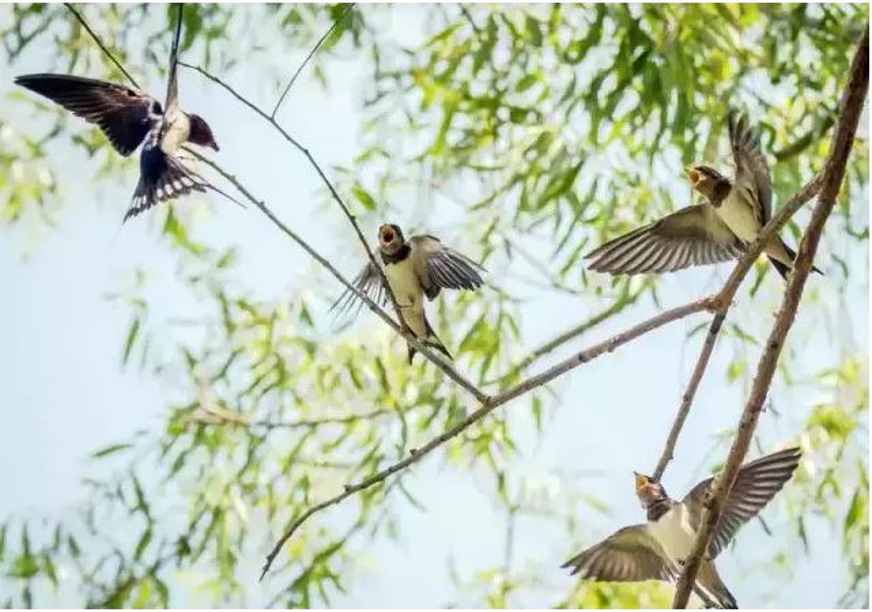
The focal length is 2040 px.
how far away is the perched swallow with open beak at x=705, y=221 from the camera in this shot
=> 1.60 metres
